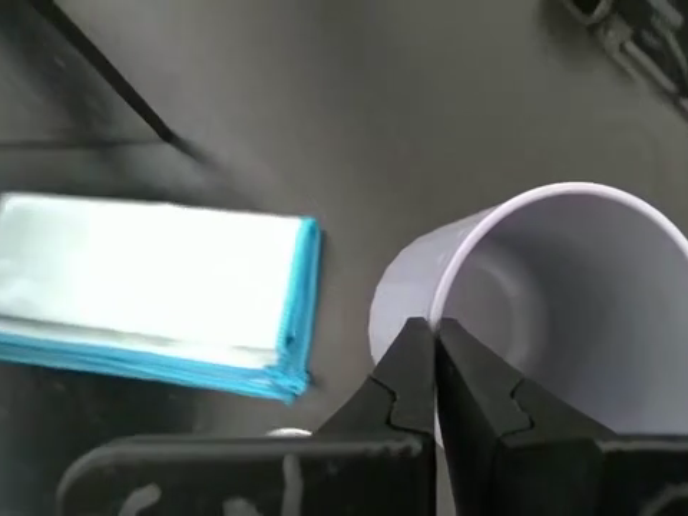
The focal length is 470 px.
What's the z-distance of the spot at pixel (634, 101) from the camera? Roughly is fine.

The camera is 0.28 metres from the spot at pixel (634, 101).

Where in the image do you see a grey mug, and how far from the camera (in meters)?

(574, 307), 0.16 metres

Quick one: the spot at pixel (220, 177) nearer the lens than the spot at pixel (639, 252)?

No.

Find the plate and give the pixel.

I don't see a plate.

